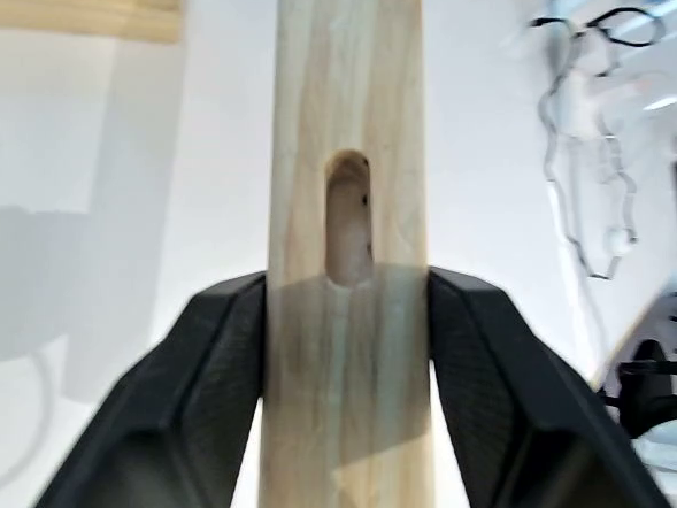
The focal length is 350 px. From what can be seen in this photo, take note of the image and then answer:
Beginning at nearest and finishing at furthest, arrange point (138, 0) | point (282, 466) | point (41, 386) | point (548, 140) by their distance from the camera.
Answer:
1. point (282, 466)
2. point (41, 386)
3. point (138, 0)
4. point (548, 140)

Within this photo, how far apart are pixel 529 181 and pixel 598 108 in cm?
23.9

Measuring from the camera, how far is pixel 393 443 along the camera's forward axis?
3.23 inches

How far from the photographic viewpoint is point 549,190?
528 millimetres

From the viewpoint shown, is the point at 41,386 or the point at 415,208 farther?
the point at 41,386

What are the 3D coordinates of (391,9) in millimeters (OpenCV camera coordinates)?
(15, -69, 102)

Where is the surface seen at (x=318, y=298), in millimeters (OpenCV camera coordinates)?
(-5, 11, 86)

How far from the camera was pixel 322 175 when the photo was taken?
92mm

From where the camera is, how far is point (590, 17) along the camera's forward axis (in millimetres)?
556

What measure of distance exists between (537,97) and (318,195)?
576 millimetres

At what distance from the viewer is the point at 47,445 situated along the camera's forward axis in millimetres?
174

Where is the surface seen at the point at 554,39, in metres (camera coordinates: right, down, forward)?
(0.349, -0.346, 0.577)

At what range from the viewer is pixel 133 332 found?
199 mm

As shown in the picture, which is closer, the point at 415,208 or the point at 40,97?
the point at 415,208

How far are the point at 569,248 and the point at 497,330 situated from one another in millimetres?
586

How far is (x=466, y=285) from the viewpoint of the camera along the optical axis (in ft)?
0.251

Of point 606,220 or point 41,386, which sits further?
point 606,220

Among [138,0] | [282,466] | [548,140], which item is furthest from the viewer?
[548,140]

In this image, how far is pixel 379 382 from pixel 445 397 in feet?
0.050

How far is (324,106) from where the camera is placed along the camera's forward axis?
0.096 metres

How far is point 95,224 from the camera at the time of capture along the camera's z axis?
19.7 cm

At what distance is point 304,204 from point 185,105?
192mm

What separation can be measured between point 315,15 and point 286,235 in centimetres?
6.3
